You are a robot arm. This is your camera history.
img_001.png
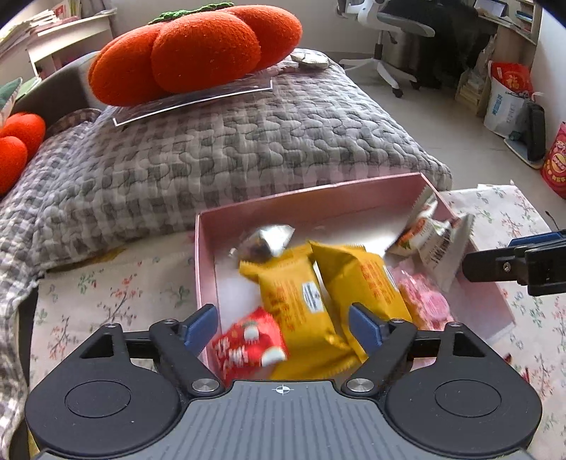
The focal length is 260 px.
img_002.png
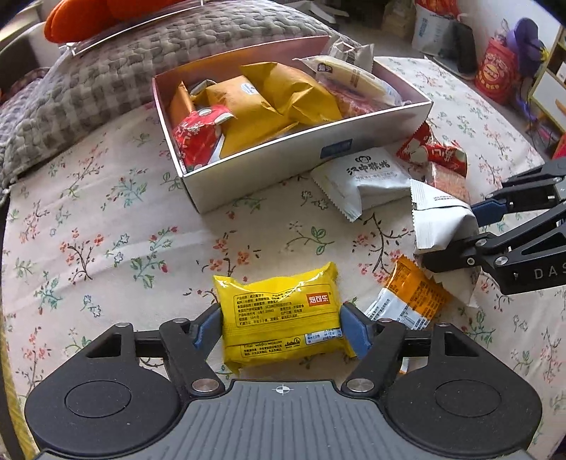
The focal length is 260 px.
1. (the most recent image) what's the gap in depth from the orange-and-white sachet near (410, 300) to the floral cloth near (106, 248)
0.028 m
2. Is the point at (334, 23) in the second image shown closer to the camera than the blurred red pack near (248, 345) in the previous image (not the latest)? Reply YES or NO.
NO
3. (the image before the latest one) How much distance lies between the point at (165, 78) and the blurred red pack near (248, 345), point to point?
0.310 m
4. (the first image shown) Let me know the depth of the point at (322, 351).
0.173 m
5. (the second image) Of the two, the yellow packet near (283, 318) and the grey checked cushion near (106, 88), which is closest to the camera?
the yellow packet
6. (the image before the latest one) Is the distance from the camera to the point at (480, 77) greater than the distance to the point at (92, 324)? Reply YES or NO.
YES
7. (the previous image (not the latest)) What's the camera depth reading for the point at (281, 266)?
0.210 m
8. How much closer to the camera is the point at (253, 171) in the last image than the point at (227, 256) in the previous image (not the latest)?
0.075 m
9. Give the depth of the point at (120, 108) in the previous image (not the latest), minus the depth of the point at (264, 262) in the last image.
0.114 m
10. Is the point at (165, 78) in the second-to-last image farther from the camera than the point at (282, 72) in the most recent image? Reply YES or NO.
YES
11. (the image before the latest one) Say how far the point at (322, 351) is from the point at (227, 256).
0.140 m
